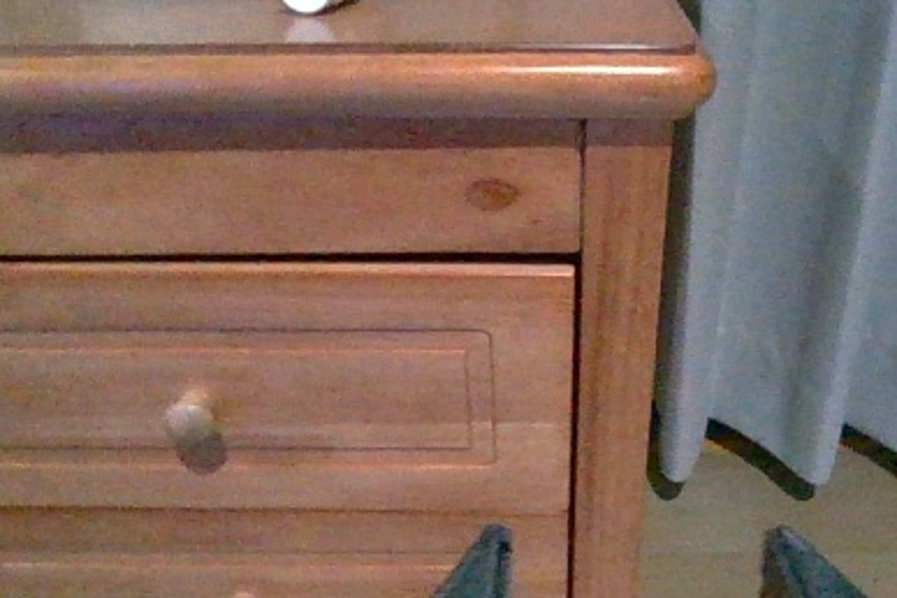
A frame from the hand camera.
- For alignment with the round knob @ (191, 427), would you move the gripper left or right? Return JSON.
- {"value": "left"}
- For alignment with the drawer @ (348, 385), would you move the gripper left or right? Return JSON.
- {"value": "left"}
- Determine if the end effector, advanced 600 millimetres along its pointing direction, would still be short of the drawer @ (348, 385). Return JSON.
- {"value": false}
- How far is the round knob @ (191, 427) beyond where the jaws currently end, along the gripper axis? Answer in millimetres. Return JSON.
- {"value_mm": 302}
